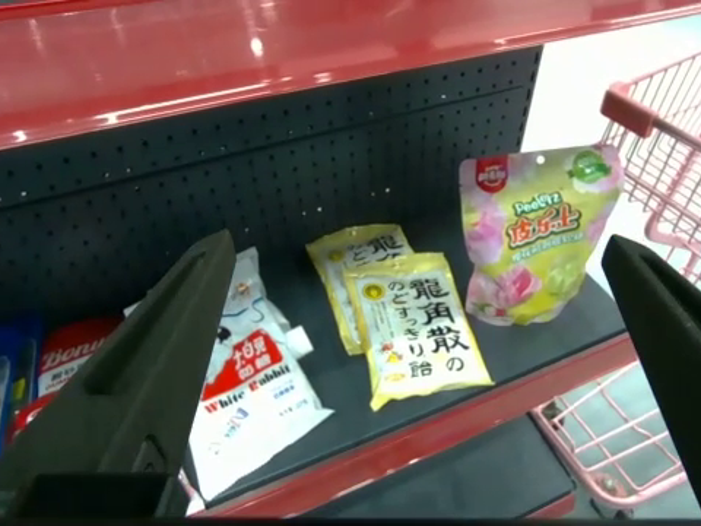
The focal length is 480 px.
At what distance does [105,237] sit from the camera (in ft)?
1.805

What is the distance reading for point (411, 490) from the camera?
794 millimetres

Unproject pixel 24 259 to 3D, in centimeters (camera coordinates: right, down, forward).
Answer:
(-34.4, -0.3, 53.4)

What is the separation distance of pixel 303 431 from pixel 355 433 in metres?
0.051

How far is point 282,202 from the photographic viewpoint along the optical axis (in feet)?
1.963

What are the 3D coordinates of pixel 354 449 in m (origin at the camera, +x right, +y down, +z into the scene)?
(0.005, 0.182, 0.465)

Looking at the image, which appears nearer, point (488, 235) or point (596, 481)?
point (488, 235)

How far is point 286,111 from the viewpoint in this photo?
0.536 m

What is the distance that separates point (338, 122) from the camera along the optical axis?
0.561 m

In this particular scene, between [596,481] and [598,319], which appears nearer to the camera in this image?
[598,319]

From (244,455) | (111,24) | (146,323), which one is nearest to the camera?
(146,323)

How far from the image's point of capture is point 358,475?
0.474 metres

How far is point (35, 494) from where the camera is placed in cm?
6.5

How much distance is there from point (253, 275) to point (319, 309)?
8.7 centimetres

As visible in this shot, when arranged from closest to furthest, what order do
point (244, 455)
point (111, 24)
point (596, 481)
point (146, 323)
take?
point (146, 323), point (111, 24), point (244, 455), point (596, 481)

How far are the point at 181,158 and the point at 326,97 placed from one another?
17.0 cm

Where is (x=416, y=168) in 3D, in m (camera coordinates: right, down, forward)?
(0.090, -0.125, 0.637)

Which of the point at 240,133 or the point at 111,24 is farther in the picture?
the point at 240,133

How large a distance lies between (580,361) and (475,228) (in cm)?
20.8

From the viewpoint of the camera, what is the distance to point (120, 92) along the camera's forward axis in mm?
168

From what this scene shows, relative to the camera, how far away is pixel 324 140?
0.570 m

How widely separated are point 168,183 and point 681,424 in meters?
0.532

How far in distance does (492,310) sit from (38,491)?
0.516 meters
